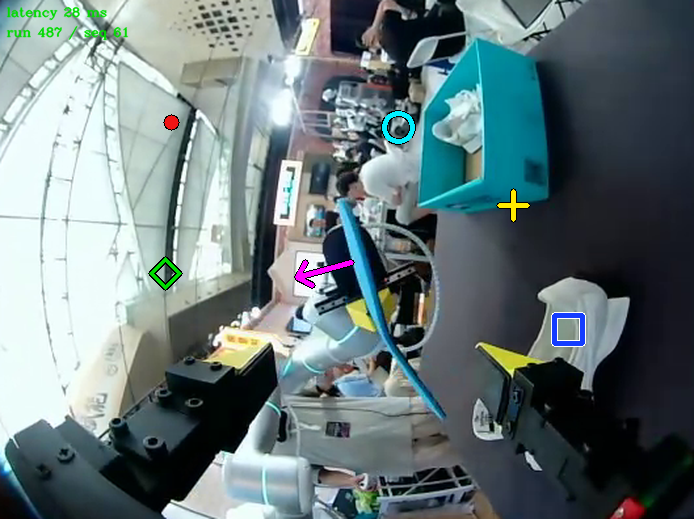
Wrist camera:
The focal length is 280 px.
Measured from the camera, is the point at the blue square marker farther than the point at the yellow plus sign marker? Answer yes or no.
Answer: No.
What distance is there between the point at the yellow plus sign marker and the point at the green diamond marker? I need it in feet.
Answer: 20.2 ft.
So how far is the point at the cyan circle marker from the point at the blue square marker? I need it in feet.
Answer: 16.0 ft.
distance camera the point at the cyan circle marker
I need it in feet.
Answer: 14.5 ft.
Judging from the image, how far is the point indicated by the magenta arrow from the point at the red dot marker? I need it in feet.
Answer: 15.5 ft.
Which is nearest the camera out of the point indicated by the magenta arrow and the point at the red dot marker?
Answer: The point at the red dot marker.
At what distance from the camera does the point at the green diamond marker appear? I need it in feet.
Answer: 16.3 ft.
